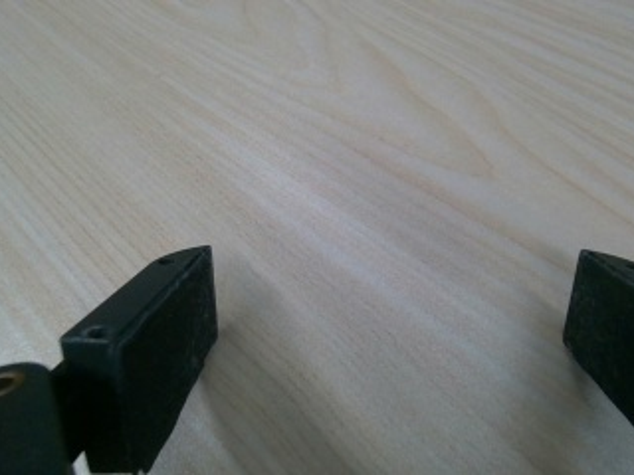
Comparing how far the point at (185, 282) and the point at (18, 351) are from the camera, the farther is the point at (18, 351).
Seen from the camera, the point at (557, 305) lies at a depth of 0.101 meters.
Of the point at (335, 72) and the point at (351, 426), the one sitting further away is the point at (335, 72).
